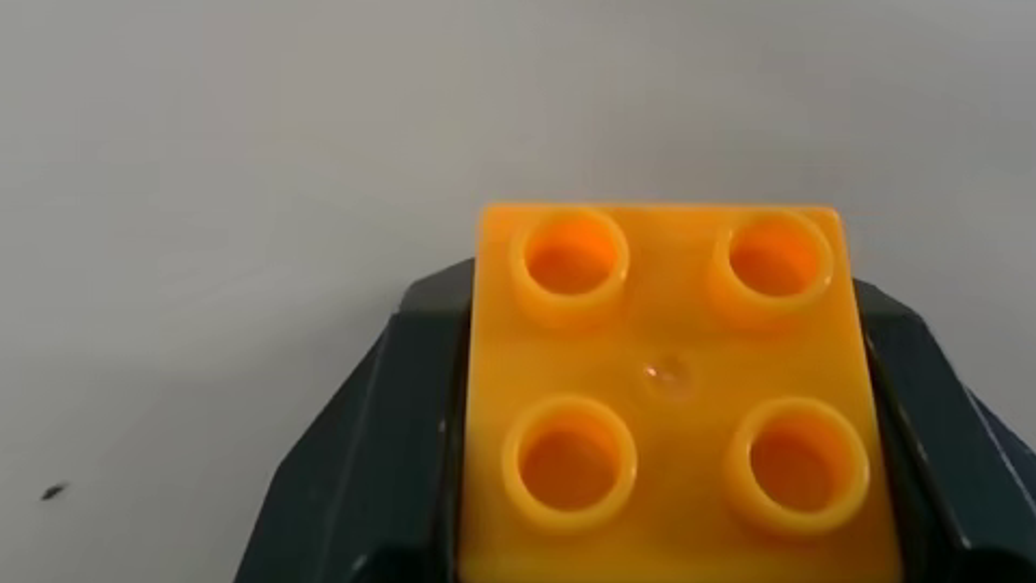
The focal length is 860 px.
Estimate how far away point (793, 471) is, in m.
0.068
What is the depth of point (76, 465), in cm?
9.5
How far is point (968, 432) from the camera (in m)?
0.067
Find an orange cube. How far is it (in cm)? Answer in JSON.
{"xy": [676, 467], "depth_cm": 6.7}
